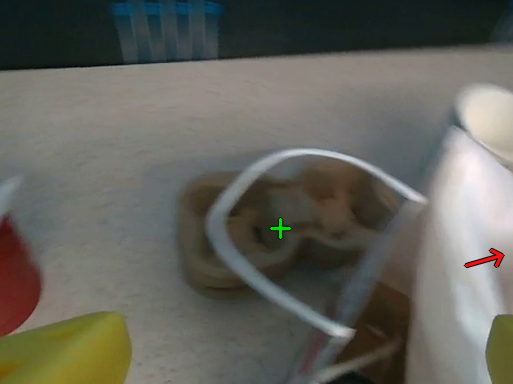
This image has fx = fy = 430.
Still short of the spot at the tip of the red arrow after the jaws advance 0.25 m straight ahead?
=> Nope
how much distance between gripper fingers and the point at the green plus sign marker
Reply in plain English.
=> roughly 0.307 m
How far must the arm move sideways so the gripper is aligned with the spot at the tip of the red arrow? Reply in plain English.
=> 0.129 m to the right or so.
